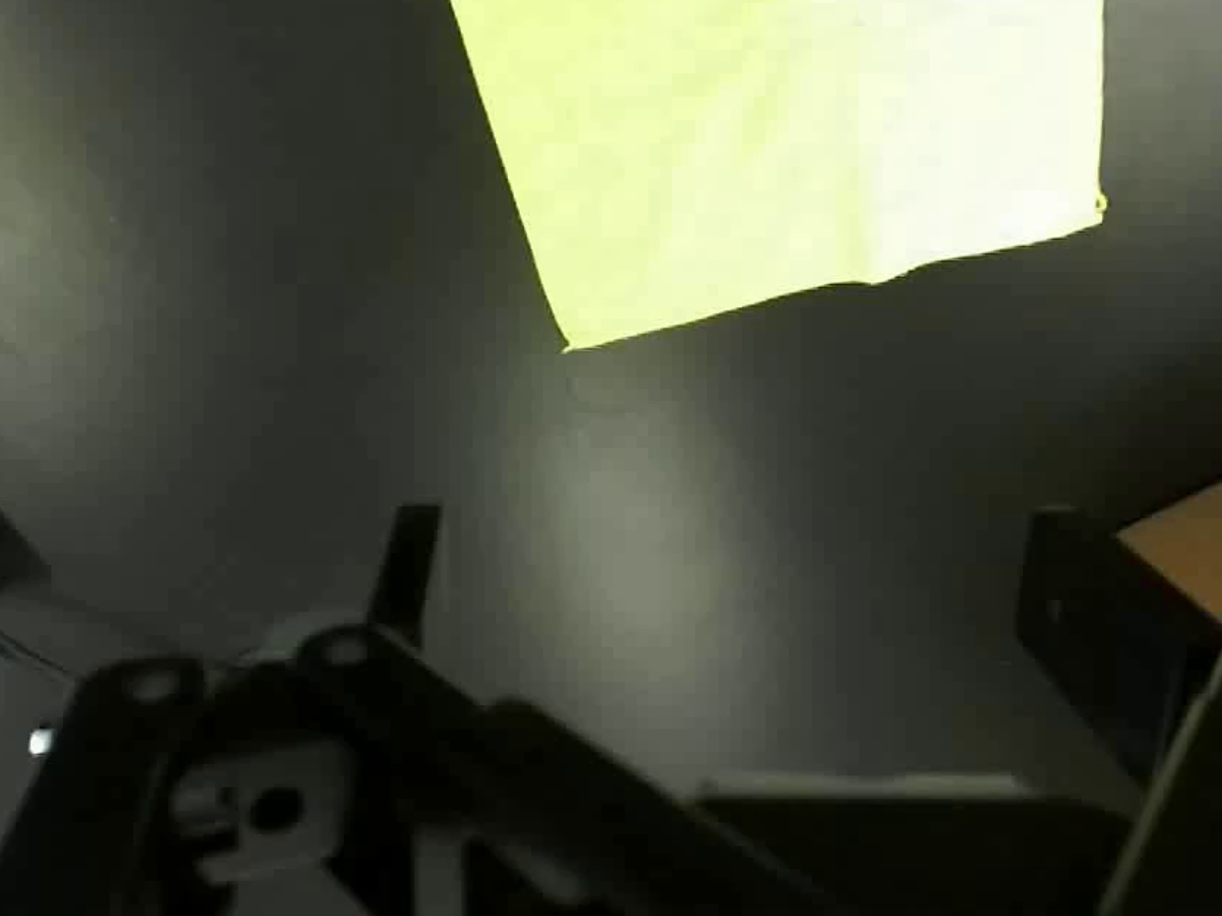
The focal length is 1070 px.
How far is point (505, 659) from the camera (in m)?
0.867
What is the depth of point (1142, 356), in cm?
74.6
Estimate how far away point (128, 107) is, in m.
0.633
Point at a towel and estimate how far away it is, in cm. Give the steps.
Position in the image: (796, 81)
Edges: (484, 106), (1103, 98)
Apparent span = sqrt((1103 - 484)**2 + (106 - 98)**2) = 619 px
Actual span ~ 37.5 cm
Distance from the camera = focal length * actual span / apparent span = 1070 * 37.5 / 619 = 64.8 cm
